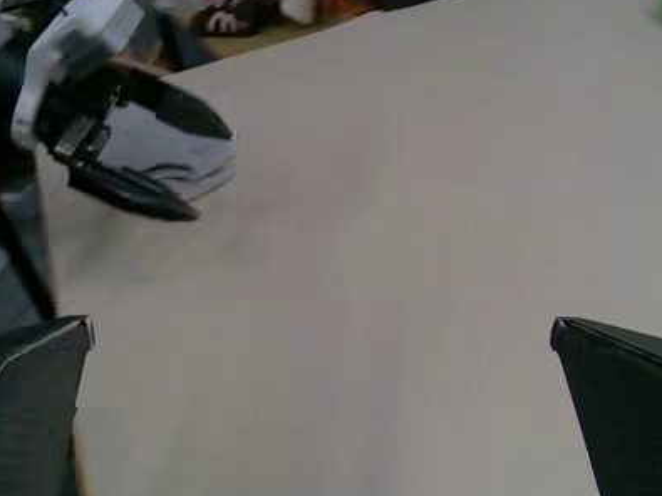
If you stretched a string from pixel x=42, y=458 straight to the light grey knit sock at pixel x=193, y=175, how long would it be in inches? The distance is about 16.2 inches.
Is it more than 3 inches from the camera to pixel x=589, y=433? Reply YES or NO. YES
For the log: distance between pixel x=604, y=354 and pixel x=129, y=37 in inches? 11.4 inches or so.
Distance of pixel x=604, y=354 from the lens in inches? 3.6 inches from the camera.
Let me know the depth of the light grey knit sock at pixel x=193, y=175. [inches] Maybe 18.8 inches.
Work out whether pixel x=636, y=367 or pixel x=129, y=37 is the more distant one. Pixel x=129, y=37 lies farther out.
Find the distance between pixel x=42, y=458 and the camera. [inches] Close to 3.1 inches.
